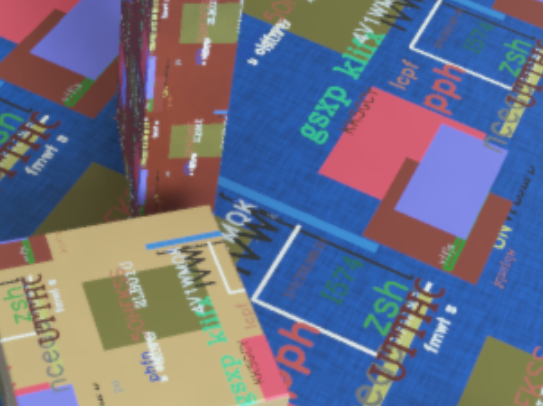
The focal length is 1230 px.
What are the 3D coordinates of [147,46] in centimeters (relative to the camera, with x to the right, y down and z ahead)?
(-5.2, -6.5, 51.8)

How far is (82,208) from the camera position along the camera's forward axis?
61.4cm

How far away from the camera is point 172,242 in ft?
1.76

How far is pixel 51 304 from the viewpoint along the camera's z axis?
50.7 centimetres

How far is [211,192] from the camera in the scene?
58.2 centimetres

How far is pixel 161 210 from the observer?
1.921 feet

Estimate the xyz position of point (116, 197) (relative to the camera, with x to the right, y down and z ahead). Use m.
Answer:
(-0.077, -0.003, 0.622)

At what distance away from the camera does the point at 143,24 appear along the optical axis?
0.53 meters

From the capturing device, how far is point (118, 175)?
0.63 meters

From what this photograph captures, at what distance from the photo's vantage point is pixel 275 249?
0.61 meters

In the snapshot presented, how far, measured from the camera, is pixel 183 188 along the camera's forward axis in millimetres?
577

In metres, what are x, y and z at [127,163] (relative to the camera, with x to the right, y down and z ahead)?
(-0.072, -0.020, 0.620)
